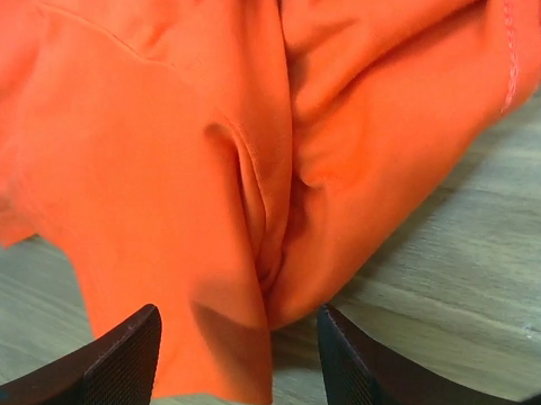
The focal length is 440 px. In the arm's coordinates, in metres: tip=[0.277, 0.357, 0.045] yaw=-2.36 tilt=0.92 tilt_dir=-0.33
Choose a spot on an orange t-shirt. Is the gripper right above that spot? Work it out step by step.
Orange t-shirt: pixel (218, 145)
Where the gripper would land: (236, 316)
Offset right in the picture ≈ 0.005 m (measured parallel to the ground, though from here the point appears left of the landing spot)
Offset up in the picture ≈ 0.054 m
Picture right, in the arm's axes = (cos(yaw), sin(yaw)) = (cos(-2.36), sin(-2.36)) = (-0.710, -0.704)
Picture up, in the arm's axes = (-sin(yaw), cos(yaw)) = (0.704, -0.710)
Move = offset right × picture right + offset up × picture up = 0.005 × (-0.710, -0.704) + 0.054 × (0.704, -0.710) = (0.034, -0.042) m
Goal = tip + move = (0.277, 0.357) + (0.034, -0.042) = (0.311, 0.315) m
Length of the move = √(0.034² + (-0.042)²) = 0.054 m
Lined up (within 0.02 m)? 0.054 ≥ 0.02, so no
